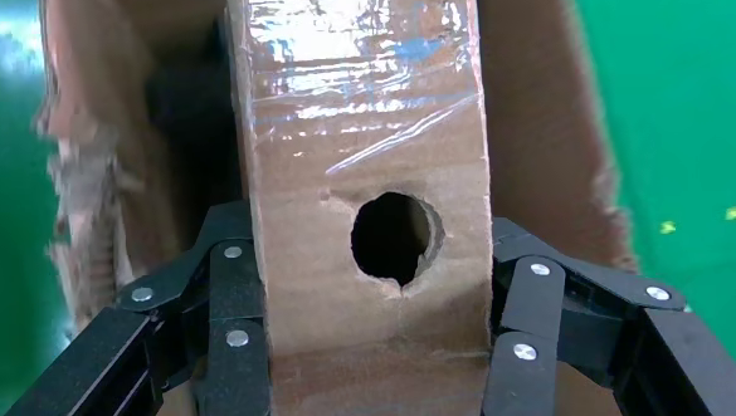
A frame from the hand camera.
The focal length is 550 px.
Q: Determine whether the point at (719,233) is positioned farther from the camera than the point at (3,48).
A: yes
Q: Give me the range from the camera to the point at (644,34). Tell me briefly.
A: Its depth is about 20.4 in.
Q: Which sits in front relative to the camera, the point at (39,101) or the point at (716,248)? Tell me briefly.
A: The point at (39,101) is the nearer one.
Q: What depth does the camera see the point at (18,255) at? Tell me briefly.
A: Its depth is about 18.0 in.
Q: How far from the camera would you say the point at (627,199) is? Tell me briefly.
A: 20.5 in from the camera.
